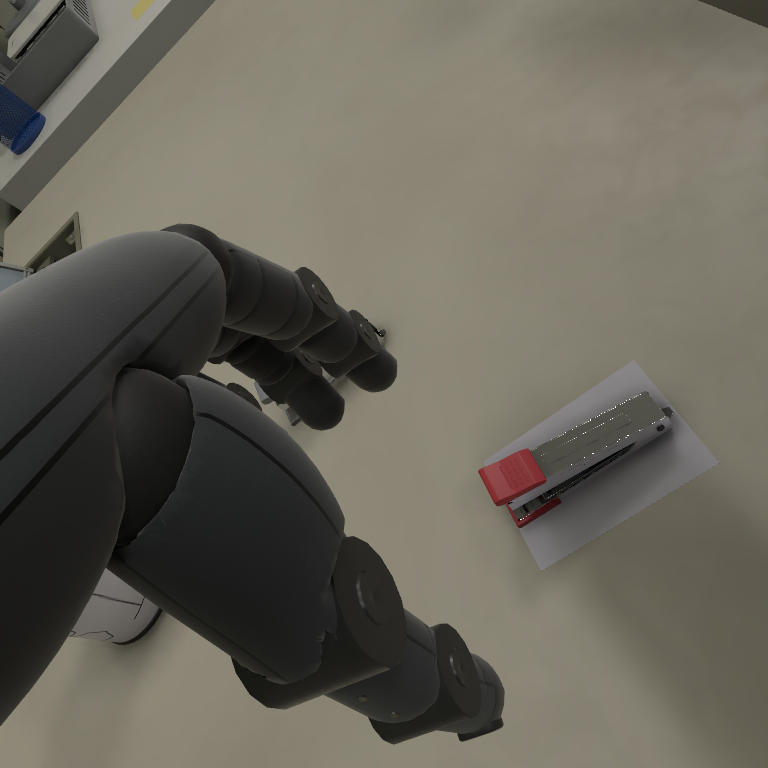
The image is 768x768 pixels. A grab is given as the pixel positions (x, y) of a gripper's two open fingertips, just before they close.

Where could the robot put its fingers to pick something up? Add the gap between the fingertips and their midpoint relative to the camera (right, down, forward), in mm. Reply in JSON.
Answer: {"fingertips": [[559, 429], [602, 495]], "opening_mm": 40, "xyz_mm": [92, 36, 300]}

